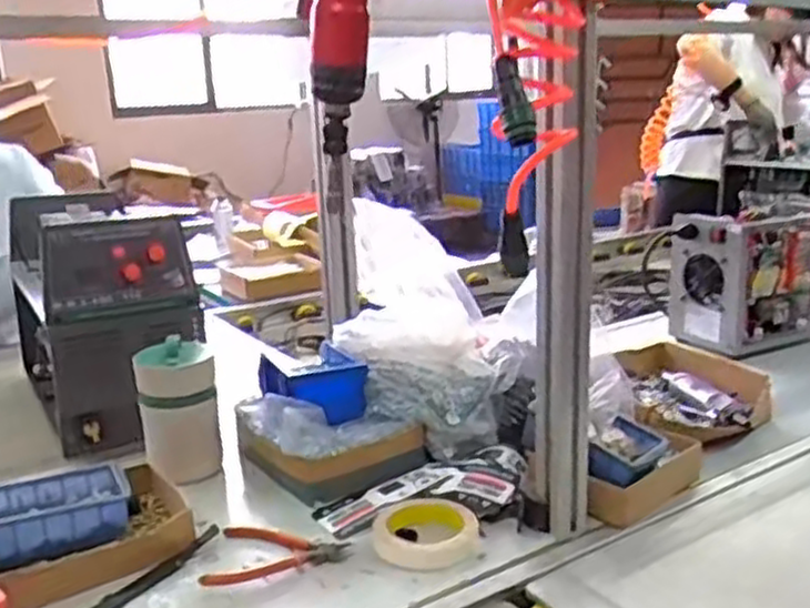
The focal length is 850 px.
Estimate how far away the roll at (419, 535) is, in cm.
87.6
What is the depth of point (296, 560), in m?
0.848
